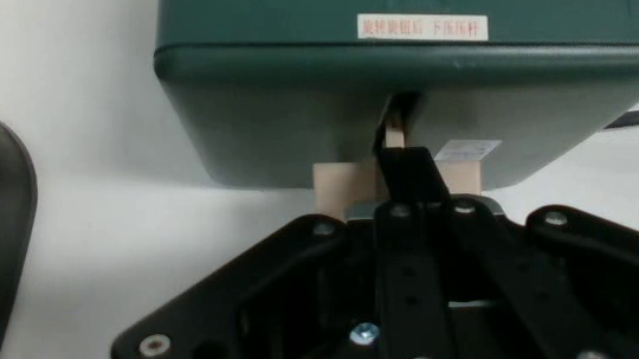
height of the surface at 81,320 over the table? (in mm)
0 mm
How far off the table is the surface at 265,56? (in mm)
156 mm
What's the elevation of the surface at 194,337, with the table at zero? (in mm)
194 mm
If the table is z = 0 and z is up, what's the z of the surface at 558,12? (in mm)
158 mm
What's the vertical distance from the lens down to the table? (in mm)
310 mm
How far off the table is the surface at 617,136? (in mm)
0 mm
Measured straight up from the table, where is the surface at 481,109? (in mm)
131 mm
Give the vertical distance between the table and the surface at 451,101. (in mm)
140 mm
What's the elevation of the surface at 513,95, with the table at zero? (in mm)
143 mm
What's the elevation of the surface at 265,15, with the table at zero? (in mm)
159 mm
